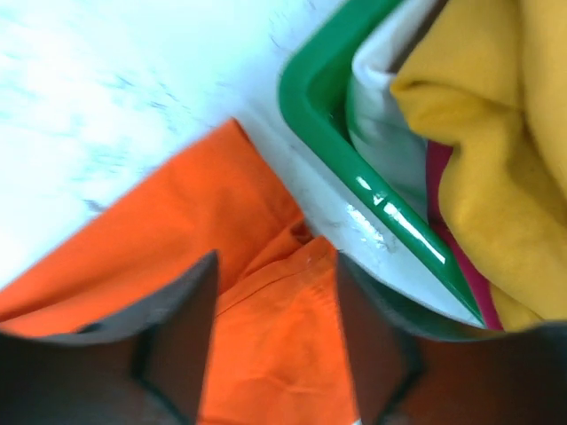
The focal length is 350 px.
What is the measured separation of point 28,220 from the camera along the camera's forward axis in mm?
209

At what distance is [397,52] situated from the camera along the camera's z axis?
12.9 cm

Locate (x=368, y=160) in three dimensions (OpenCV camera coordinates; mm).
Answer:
(42, -26, 169)

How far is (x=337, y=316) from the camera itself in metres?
0.19

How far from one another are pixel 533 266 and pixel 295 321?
0.12 m

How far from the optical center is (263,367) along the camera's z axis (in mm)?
195

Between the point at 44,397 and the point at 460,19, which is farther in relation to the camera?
the point at 460,19

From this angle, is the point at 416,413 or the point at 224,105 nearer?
the point at 416,413

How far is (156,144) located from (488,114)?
16.5cm

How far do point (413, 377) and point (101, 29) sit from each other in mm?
226

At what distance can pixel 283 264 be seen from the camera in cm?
18.1

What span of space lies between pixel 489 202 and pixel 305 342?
124 millimetres

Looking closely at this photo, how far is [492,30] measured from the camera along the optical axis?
0.11 metres

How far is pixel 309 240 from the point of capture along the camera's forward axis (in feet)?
0.64

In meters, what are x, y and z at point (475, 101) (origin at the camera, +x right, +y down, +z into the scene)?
(0.062, -0.036, 0.112)

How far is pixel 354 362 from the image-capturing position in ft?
0.38

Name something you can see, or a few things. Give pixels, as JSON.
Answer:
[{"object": "bin", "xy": [327, 114]}]

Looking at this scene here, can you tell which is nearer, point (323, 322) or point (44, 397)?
point (44, 397)
